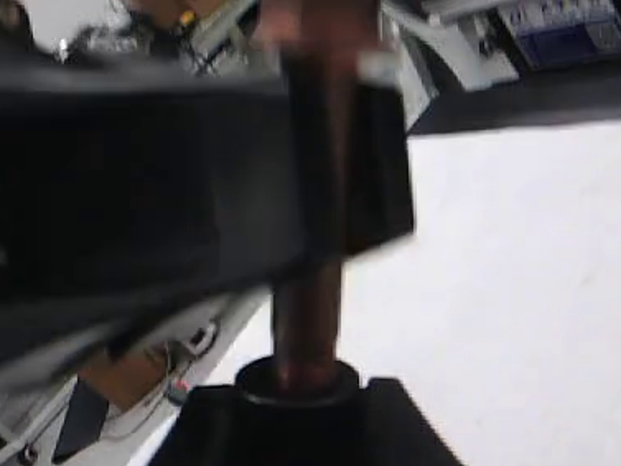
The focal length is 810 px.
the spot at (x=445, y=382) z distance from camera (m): 0.483
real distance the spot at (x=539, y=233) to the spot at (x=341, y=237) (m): 0.457
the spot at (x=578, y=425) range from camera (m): 0.407
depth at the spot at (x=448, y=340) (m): 0.511
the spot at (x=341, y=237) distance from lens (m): 0.105
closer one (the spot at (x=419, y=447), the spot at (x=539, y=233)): spot at (x=419, y=447)
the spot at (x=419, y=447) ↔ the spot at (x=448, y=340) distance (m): 0.418
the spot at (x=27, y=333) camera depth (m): 0.120
